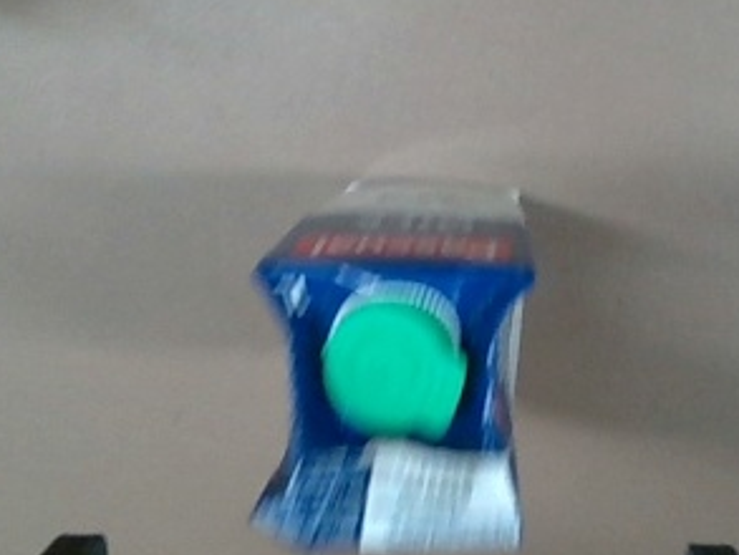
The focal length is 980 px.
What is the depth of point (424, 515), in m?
0.236
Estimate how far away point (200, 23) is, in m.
0.420
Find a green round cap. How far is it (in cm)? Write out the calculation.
Position in the image: (392, 356)
Endpoints: (323, 364), (464, 372)
Size in pixels = sqrt((464 - 323)^2 + (372 - 364)^2) = 141 px
Real size: about 3.4 cm
Depth = focal length * real size / size in pixels = 980 * 3.4 / 141 = 23.6 cm
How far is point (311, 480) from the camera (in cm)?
24.2
